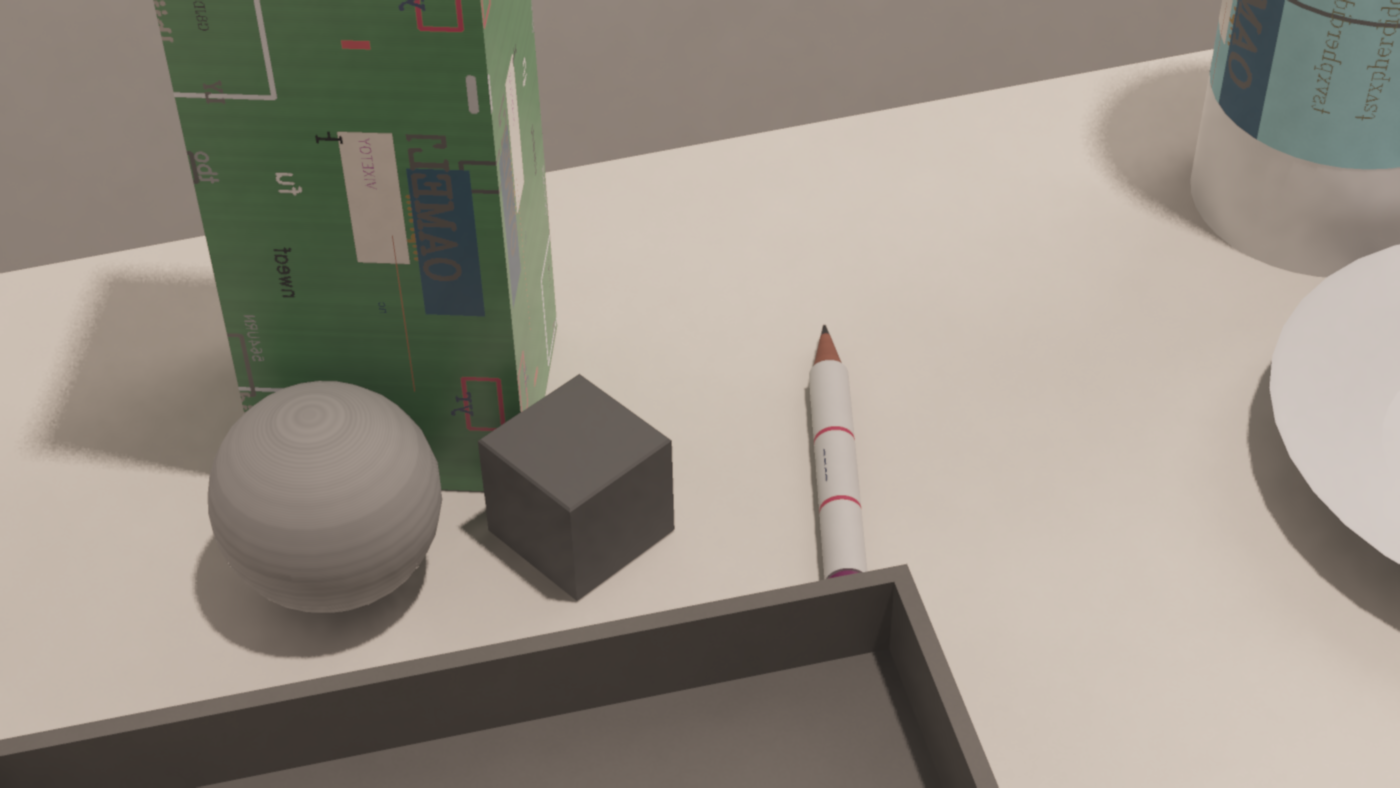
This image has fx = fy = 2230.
Depth estimate for the cube @ (578,485), please. Reply in plain English.
The distance between the lens and the cube @ (578,485) is 0.541 m.
Find the distance between the pen @ (836,463) and the camera. Reply in plain English.
From the lens, the pen @ (836,463) is about 0.578 m away.
The ball @ (324,497) is it farther from camera than the surface at (216,423)?
nope
